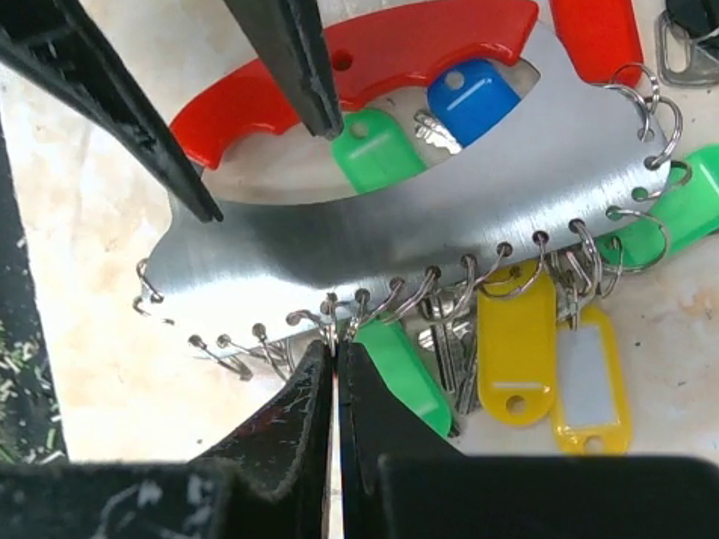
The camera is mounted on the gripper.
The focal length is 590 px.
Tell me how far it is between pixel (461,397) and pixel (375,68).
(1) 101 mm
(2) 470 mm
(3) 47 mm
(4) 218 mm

1

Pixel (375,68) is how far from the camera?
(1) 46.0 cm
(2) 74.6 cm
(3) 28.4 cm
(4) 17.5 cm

4

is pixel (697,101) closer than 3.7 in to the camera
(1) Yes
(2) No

2

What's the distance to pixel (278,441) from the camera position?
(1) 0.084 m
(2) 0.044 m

1

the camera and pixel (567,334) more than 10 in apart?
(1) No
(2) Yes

1

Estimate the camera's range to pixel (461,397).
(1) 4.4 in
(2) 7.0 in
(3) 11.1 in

2

